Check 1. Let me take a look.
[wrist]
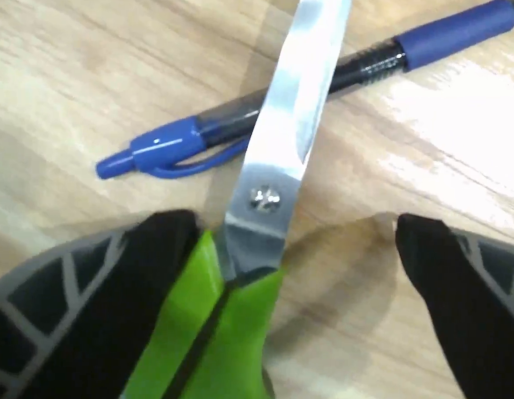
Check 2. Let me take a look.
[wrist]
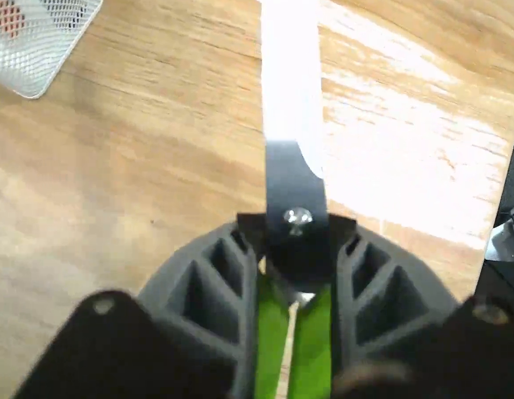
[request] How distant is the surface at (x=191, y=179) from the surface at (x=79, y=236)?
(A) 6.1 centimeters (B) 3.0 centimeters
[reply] A
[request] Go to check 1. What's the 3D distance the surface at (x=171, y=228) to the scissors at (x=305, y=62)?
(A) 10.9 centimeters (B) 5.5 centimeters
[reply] B
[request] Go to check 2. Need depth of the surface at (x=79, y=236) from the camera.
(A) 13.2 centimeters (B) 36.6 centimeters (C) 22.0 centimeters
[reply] C
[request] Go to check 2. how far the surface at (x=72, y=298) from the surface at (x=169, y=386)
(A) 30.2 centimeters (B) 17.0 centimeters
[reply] B
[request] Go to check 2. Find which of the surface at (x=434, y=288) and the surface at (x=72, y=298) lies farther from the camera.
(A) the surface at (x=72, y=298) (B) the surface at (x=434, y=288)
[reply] A
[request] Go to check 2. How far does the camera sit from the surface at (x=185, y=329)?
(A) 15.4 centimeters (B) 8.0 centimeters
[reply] B
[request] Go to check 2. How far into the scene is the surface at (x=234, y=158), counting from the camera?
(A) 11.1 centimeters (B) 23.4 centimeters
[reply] B
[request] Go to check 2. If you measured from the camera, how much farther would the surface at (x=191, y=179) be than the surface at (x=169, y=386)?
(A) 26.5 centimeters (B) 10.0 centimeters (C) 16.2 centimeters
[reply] C
